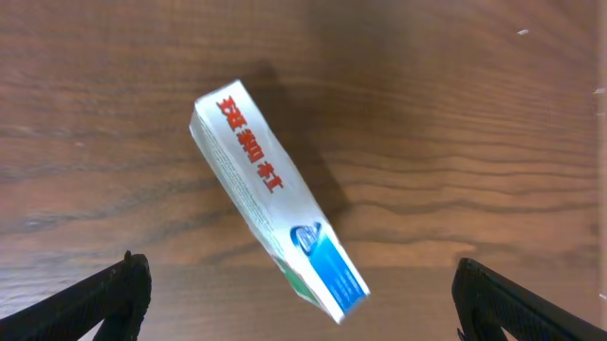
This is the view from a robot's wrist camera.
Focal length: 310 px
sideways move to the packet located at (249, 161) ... Left by 23 mm.
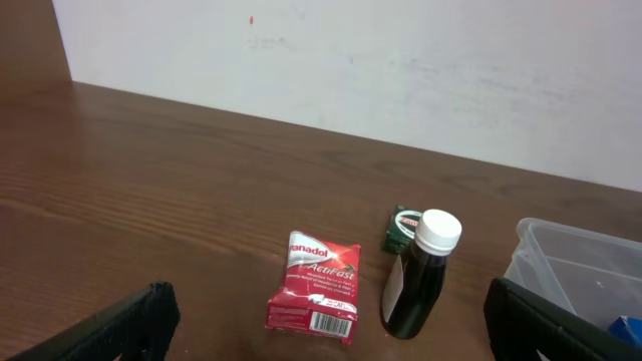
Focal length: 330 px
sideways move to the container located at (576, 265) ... Right by 225 mm.
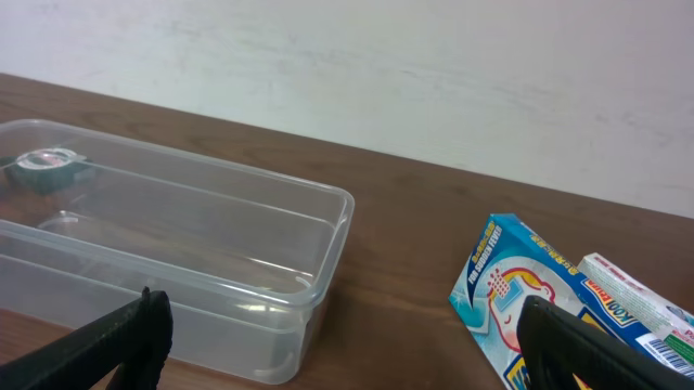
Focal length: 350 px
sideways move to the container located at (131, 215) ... Left by 204 mm.
